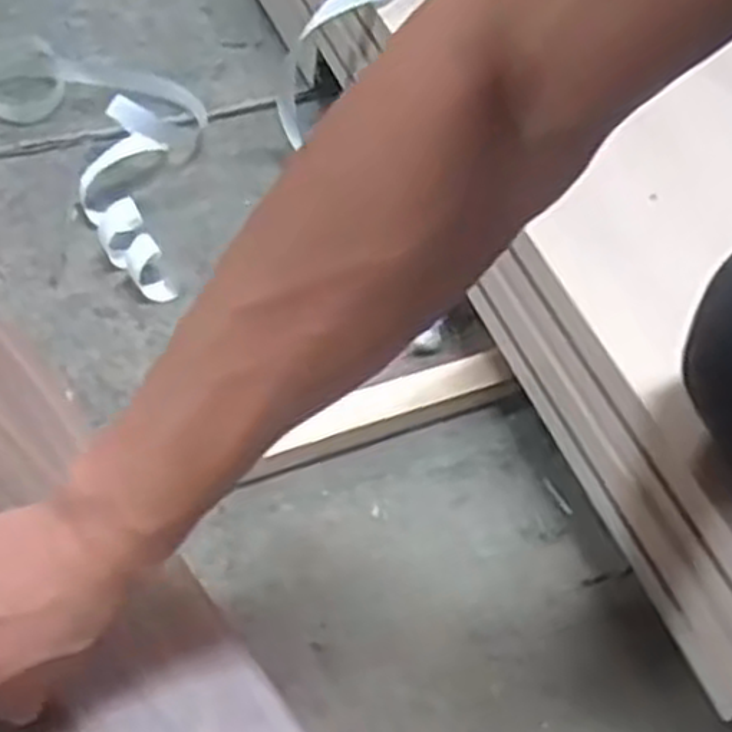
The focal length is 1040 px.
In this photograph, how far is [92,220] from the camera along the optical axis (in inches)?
29.35

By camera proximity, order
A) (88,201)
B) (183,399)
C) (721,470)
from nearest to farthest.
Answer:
(183,399) < (721,470) < (88,201)

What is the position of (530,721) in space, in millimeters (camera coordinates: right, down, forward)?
(85, 185, 546)

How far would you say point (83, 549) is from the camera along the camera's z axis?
0.402 metres

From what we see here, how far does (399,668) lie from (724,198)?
1.124ft

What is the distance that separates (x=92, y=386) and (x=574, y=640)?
1.072ft

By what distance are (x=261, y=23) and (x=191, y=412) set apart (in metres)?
0.597

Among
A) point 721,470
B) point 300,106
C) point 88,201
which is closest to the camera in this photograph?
point 721,470

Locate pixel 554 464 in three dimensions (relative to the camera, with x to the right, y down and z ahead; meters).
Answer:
(0.116, 0.061, 0.659)

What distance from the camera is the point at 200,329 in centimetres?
39.5

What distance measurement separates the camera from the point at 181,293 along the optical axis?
0.705 meters

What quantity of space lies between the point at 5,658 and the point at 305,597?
214 millimetres

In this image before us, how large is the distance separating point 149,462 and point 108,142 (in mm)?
453

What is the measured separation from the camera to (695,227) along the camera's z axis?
66.3 centimetres

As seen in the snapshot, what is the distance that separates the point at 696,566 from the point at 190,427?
27.4 centimetres

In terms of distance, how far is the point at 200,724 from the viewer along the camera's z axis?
0.465 m

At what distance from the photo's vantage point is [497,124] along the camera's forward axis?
1.129 feet

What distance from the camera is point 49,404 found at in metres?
0.580

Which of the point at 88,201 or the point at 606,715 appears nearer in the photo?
the point at 606,715

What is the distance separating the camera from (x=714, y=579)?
1.695ft

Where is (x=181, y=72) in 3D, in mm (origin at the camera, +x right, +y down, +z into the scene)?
(-152, -241, 858)

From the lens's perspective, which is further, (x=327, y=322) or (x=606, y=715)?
(x=606, y=715)
